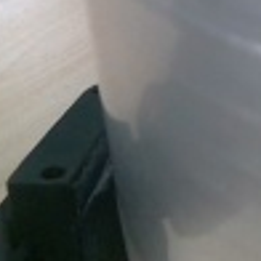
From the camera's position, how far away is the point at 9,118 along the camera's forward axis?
267 mm

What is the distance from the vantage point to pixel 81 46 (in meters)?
0.289

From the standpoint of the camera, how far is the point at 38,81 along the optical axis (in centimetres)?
27.8

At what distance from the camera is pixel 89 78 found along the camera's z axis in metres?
0.276

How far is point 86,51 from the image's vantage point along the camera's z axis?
286mm
